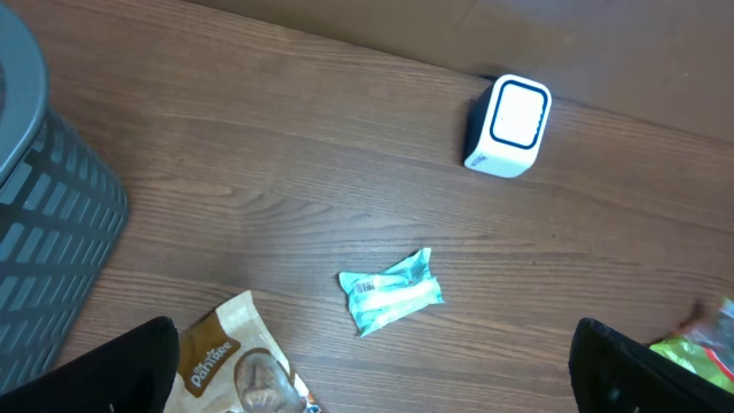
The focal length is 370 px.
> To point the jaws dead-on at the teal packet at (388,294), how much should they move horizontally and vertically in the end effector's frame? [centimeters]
right 2.3; down 24.4
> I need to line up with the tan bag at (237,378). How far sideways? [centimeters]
left 14.5
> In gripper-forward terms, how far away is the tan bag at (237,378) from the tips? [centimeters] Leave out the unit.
21.1
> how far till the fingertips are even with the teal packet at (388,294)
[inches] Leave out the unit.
12.6
